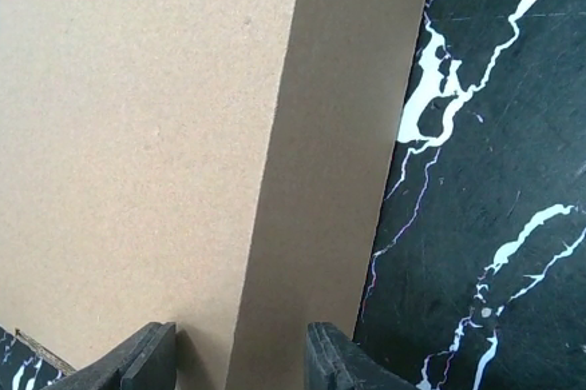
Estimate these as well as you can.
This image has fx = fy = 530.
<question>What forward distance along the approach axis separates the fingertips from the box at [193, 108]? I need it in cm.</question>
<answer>about 4.7cm</answer>
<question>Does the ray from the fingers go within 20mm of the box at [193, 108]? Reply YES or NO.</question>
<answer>NO</answer>
